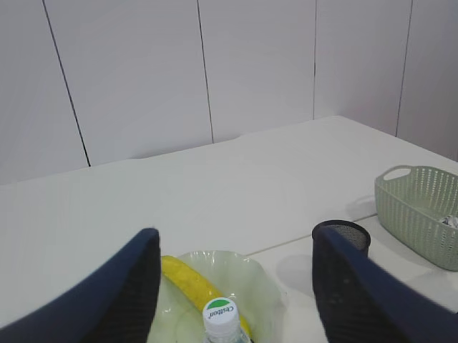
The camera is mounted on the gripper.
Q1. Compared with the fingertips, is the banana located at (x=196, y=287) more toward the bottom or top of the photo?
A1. The banana located at (x=196, y=287) is nearer the bottom of the photo than the fingertips.

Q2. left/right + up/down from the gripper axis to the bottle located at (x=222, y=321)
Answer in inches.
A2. Aligning the claw with the bottle located at (x=222, y=321) in the gripper's frame takes 0.4 inches left and 6.8 inches down.

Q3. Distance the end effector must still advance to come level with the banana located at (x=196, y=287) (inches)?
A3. To be level with the banana located at (x=196, y=287), the gripper must still advance 12.8 inches.

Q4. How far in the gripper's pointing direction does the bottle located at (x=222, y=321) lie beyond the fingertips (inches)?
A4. The forward offset of the bottle located at (x=222, y=321) from the gripper's fingertips along the gripper's axis is 5.4 inches.

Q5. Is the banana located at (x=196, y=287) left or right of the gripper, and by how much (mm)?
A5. The side-to-side move that centers the gripper on the banana located at (x=196, y=287) is 54 millimeters left.

